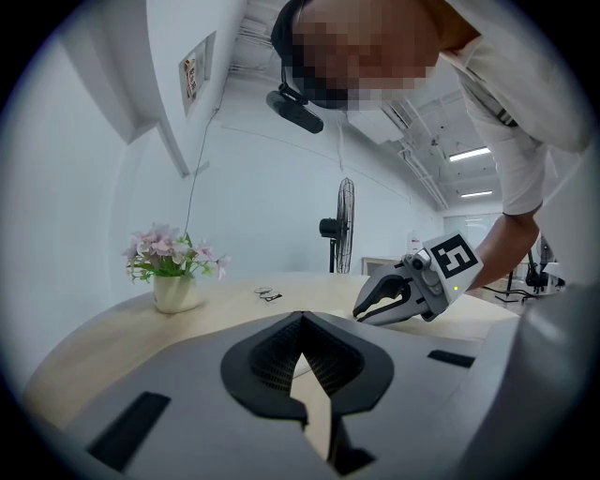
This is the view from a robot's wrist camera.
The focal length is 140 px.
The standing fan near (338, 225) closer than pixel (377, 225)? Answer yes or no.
yes
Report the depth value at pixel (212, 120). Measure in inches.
43.5 in
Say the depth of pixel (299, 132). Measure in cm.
159.4 cm
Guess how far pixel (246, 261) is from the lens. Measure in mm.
1300 mm
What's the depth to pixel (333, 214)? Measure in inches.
69.9 in
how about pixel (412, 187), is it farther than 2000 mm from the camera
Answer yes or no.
yes
